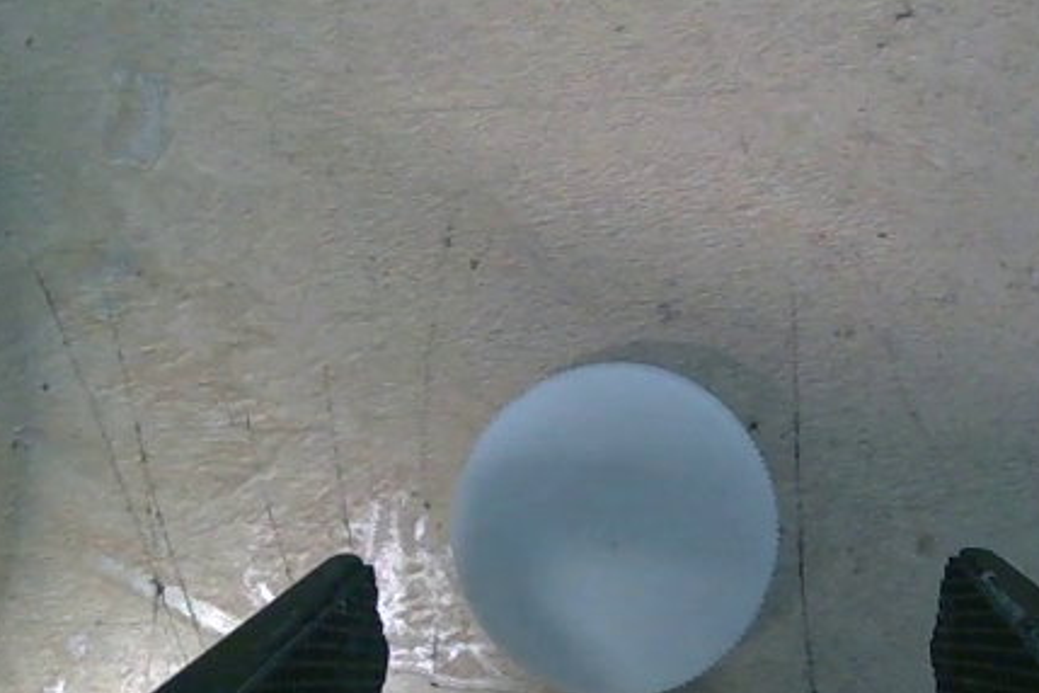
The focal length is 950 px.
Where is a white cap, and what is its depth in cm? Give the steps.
Location: (613, 529)
Endpoints: (499, 413), (732, 646)
Apparent span = √((732 - 499)² + (646 - 413)²) = 330 px
Actual span ≈ 4.0 cm
Distance from the camera = focal length × actual span / apparent span = 950 × 4.0 / 330 = 11.5 cm
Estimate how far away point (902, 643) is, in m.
0.12
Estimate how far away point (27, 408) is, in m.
0.13
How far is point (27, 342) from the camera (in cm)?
12.8
